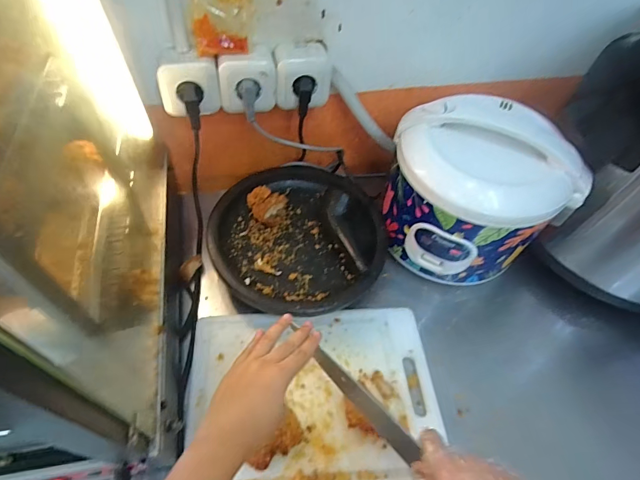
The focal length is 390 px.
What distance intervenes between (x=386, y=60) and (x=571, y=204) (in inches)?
13.70

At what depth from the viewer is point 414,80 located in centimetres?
66.6

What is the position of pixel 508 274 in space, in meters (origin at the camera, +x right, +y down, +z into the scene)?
(0.334, 0.061, 0.713)

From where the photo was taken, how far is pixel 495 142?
57.5 cm

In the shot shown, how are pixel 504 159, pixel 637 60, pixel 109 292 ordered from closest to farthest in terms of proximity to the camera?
1. pixel 109 292
2. pixel 637 60
3. pixel 504 159

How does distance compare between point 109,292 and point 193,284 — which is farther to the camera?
point 193,284

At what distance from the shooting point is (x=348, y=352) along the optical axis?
592 mm

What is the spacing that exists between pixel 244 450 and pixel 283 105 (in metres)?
0.46

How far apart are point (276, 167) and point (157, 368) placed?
1.411 ft

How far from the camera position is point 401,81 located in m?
0.67

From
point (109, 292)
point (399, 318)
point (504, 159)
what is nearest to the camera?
point (109, 292)

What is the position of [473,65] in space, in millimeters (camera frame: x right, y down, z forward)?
(250, -286, 653)

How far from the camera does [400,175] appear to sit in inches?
23.24

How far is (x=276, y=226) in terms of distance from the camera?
0.67 m

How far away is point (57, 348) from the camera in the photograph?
11.49 inches

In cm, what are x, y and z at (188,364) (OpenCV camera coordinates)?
(-19.6, 18.5, 56.0)

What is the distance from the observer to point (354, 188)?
0.72 meters

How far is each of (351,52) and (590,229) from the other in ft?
1.58

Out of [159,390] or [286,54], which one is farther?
[286,54]

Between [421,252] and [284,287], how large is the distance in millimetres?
223

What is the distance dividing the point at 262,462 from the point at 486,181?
487 millimetres

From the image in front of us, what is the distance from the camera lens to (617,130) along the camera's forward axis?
519 mm

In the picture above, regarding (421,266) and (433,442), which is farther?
(421,266)
